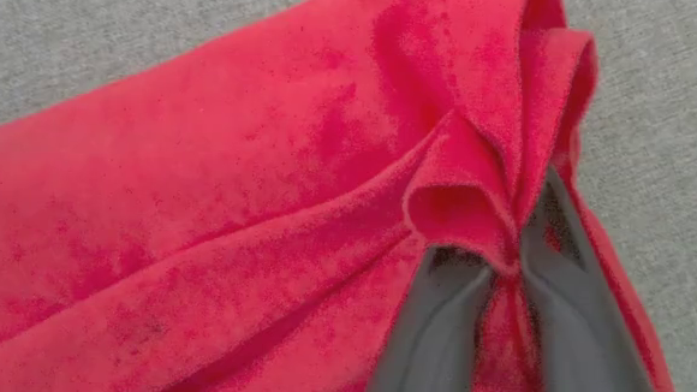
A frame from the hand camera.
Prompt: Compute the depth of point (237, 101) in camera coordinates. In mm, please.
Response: 144 millimetres

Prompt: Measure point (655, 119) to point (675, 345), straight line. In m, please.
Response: 0.057 metres

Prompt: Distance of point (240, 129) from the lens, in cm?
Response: 14.1 centimetres

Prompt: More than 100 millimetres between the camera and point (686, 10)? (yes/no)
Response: Yes

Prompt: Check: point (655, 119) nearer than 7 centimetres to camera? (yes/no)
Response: No

